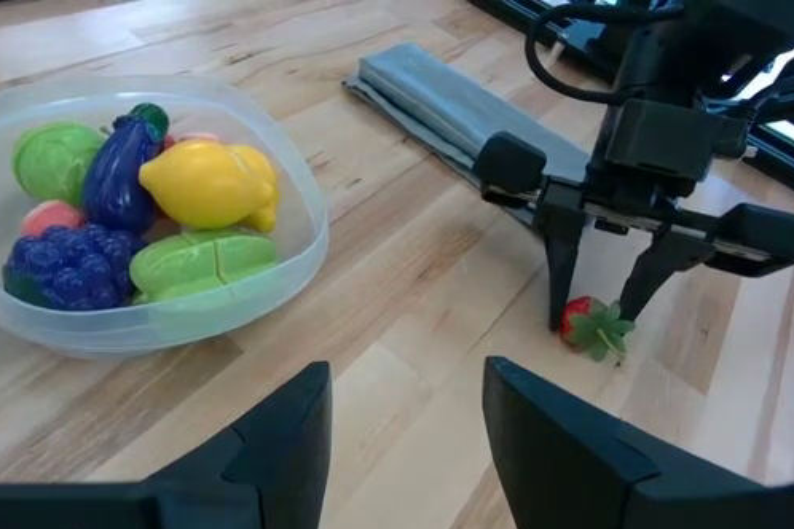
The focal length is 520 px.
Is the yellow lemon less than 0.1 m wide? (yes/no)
yes
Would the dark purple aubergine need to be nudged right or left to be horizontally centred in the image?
right
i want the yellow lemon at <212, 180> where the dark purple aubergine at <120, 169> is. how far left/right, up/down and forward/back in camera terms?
left: 0.044 m; up: 0.005 m; back: 0.001 m
